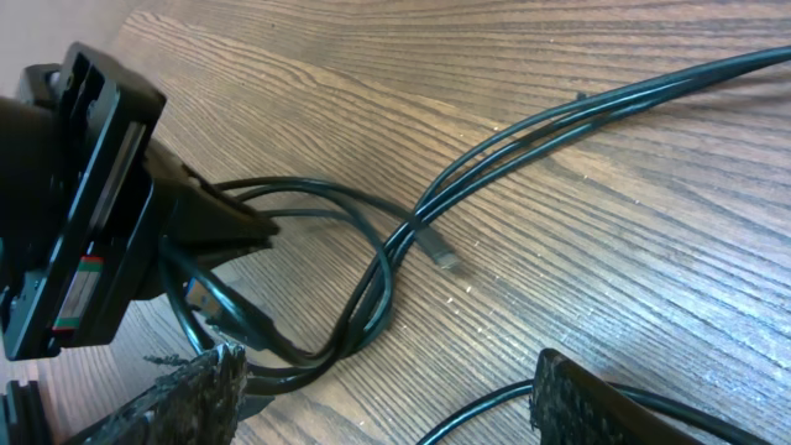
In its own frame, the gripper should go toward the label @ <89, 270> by 4.0 inches to the left and 0.0 inches up.
